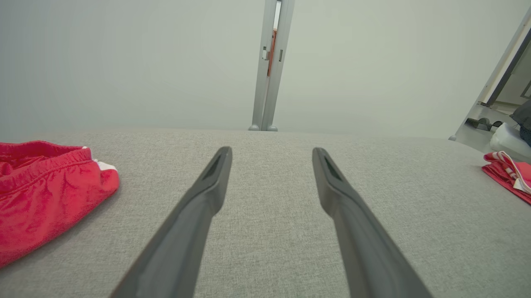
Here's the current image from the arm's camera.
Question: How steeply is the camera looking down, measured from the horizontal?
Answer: 32 deg

